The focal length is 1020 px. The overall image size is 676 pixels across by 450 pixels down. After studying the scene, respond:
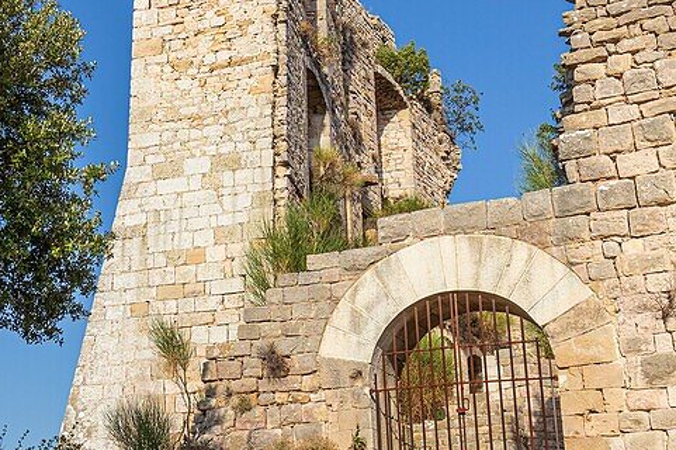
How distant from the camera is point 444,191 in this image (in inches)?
916

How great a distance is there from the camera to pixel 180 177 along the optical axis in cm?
1432

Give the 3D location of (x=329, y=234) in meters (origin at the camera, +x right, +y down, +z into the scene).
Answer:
(-0.11, 0.09, 11.55)

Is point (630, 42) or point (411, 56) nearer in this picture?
point (630, 42)

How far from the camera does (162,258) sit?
45.9ft

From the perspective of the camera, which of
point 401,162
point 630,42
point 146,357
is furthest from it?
point 401,162

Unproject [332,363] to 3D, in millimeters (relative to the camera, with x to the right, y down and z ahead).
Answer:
(-69, 1278, 9690)

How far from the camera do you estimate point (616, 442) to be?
339 inches

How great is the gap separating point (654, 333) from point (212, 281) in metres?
6.53

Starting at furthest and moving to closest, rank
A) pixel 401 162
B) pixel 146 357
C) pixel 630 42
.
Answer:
pixel 401 162 > pixel 146 357 > pixel 630 42

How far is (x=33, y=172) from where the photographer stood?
915cm

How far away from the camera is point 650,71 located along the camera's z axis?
367 inches

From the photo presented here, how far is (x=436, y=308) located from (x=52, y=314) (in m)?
3.61

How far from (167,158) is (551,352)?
6.96 m

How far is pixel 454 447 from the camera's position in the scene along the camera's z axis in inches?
503

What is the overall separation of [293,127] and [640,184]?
6.61m

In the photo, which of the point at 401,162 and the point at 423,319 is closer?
the point at 423,319

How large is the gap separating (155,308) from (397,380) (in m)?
4.92

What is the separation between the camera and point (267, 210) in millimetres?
13939

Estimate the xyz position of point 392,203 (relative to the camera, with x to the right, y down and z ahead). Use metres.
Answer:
(0.98, -0.42, 19.07)

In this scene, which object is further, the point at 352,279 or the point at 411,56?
the point at 411,56

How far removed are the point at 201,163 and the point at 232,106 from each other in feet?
3.12

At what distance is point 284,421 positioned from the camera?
9.72 meters
